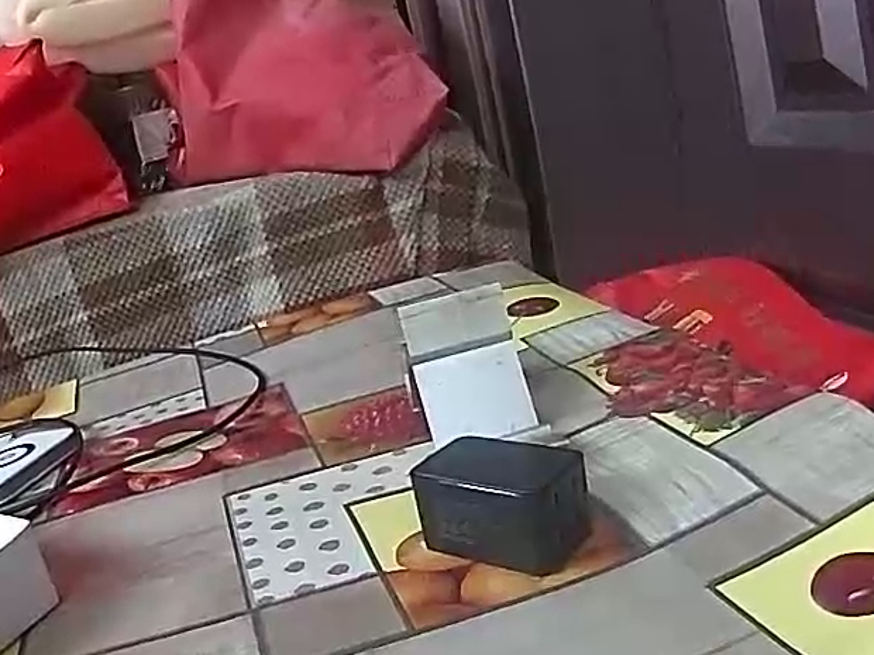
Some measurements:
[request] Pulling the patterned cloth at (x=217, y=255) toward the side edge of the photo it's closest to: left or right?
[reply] left
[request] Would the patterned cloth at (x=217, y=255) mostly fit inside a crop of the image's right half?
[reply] no
